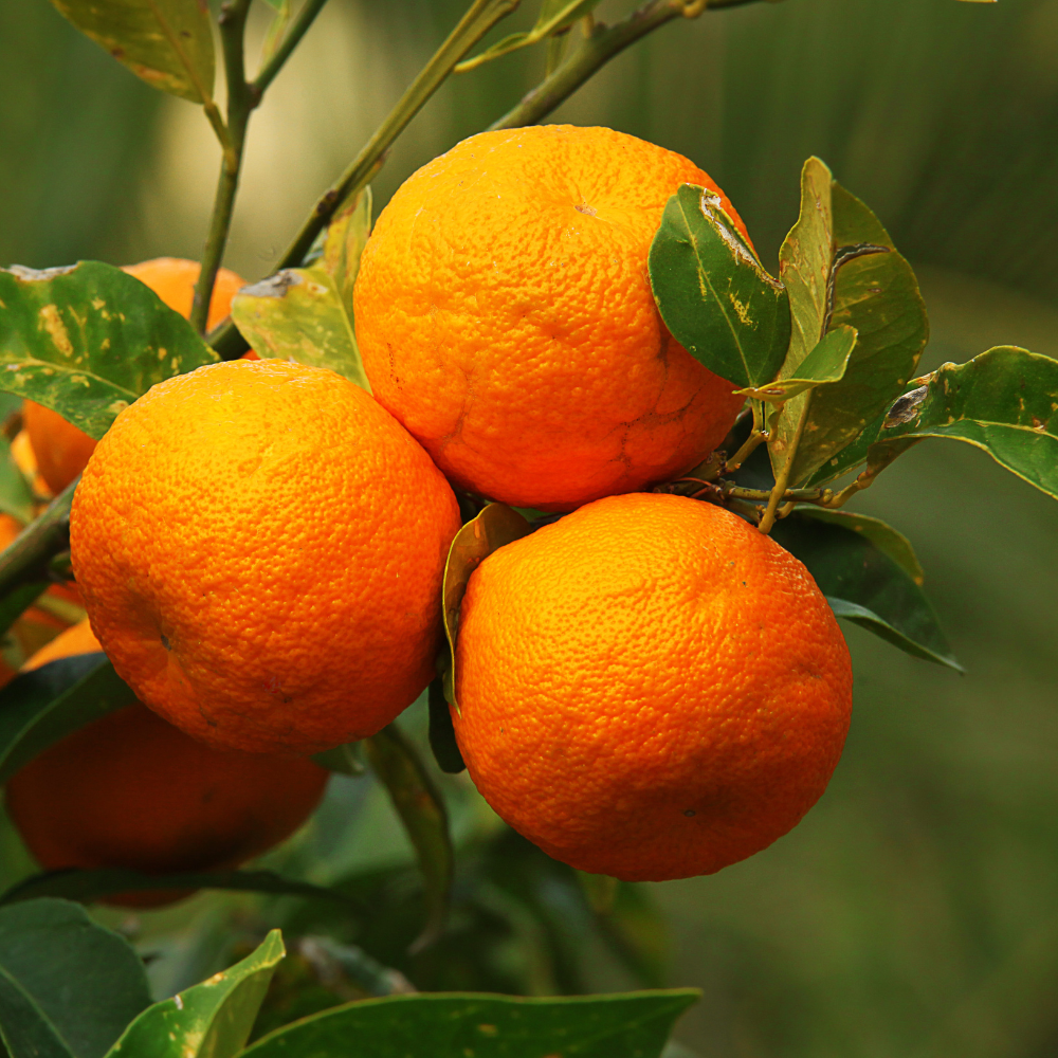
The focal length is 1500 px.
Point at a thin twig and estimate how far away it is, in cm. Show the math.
Position in the image: (786, 469)
Endpoints: (764, 532), (812, 389)
Size in pixels = sqrt((812 - 764)^2 + (532 - 389)^2) = 151 px
Real size ≈ 2.8 cm
Distance = focal length * real size / size in pixels = 1500 * 2.8 / 151 = 27.8 cm
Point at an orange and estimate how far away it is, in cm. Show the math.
Position in the image: (650, 688)
Endpoints: (459, 637), (843, 739)
Size in pixels = sqrt((843 - 459)^2 + (739 - 637)^2) = 397 px
Real size ≈ 7.1 cm
Distance = focal length * real size / size in pixels = 1500 * 7.1 / 397 = 26.8 cm
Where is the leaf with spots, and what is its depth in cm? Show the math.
Position in the image: (832, 301)
Endpoints: (832, 478), (851, 196)
Size in pixels = sqrt((851 - 832)^2 + (478 - 196)^2) = 283 px
Real size ≈ 5.1 cm
Distance = focal length * real size / size in pixels = 1500 * 5.1 / 283 = 27.0 cm
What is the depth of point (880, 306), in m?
0.271
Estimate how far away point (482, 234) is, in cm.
27.0
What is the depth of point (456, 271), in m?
0.270
